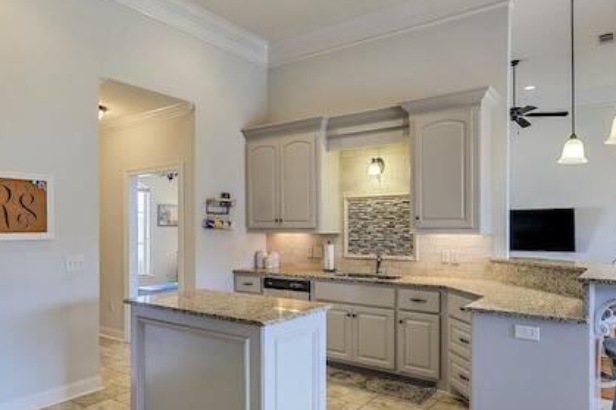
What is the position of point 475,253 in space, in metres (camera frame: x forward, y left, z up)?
(4.30, -1.50, -0.44)

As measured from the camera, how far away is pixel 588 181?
25.7 ft

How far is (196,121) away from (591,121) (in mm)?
6543

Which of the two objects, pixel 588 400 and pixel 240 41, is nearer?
pixel 588 400

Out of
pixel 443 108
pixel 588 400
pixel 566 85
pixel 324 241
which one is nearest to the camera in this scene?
pixel 588 400

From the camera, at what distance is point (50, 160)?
344cm

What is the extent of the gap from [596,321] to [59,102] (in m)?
3.80

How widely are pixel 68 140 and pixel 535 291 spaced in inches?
146

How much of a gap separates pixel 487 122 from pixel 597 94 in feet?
16.0

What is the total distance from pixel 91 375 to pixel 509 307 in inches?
124

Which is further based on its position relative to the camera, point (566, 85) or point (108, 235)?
point (566, 85)

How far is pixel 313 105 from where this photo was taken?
5274 millimetres

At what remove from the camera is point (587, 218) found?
25.6ft

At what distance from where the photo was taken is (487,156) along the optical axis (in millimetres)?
4116

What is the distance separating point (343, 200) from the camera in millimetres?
5055

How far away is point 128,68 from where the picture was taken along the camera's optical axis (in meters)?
4.05

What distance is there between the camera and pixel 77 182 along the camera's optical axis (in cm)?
361

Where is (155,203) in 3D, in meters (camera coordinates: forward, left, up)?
(9.55, 3.16, 0.02)

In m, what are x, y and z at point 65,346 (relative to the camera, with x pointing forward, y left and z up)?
(3.48, 1.88, -1.09)

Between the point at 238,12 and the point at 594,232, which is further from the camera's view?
the point at 594,232

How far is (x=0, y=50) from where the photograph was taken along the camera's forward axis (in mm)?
3187

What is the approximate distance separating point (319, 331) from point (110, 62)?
2.81 meters

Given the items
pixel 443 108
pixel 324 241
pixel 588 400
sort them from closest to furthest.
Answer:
pixel 588 400
pixel 443 108
pixel 324 241
